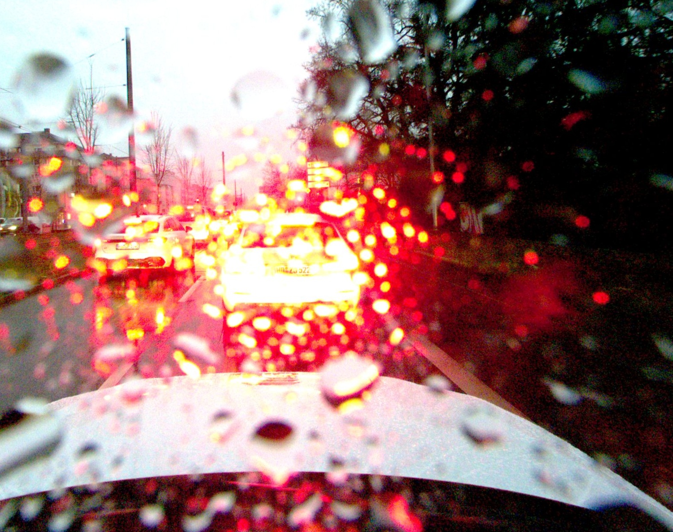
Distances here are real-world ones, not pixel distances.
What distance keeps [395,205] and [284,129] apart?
1854 cm

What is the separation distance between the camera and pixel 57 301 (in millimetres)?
6847

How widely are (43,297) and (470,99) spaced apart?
31.8ft

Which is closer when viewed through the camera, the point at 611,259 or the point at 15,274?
the point at 611,259

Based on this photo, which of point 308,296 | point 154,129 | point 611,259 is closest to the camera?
point 308,296

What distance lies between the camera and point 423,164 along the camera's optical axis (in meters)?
16.0

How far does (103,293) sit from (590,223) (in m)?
9.67

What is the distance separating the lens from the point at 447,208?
51.3ft

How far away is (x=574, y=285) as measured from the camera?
726cm

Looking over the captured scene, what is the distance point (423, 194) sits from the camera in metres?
16.7

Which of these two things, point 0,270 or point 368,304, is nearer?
point 368,304

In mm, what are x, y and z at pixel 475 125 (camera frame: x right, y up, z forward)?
(2893, 2981, 9692)

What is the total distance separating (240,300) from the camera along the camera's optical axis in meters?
5.20

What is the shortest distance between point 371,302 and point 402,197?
1575 cm

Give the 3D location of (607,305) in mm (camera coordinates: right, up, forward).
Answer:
(3499, -457, 6688)

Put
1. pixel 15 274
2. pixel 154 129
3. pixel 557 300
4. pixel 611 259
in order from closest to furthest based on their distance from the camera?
pixel 611 259 < pixel 557 300 < pixel 15 274 < pixel 154 129

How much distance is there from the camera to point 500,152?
33.4 feet

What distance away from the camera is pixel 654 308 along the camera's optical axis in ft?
19.6

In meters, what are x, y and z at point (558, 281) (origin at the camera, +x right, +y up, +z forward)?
(3.32, -0.18, 7.56)

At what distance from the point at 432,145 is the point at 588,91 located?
7.67 metres

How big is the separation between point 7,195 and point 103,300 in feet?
207

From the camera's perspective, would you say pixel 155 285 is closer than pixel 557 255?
No

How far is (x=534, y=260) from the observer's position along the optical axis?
26.6 feet
